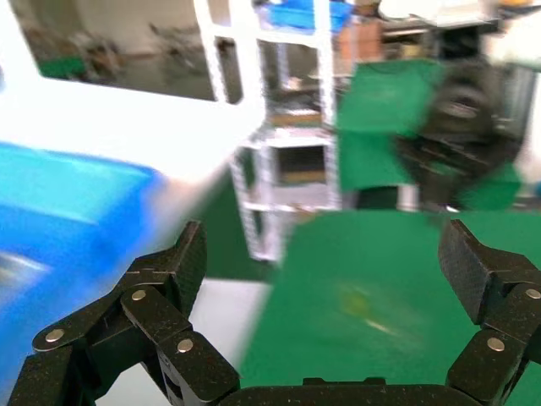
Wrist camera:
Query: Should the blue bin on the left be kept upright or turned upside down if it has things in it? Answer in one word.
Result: Upright
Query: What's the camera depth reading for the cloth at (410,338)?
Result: 53.3 centimeters
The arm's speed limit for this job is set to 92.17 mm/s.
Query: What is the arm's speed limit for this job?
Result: The arm's speed limit is 92.17 mm/s.
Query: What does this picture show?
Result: A blurry view past two black gripper fingers shows a green-covered surface, a blue bin at the left, and a white shelving rack in the background.
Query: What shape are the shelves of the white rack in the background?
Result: The shelves look flat and rectangular.
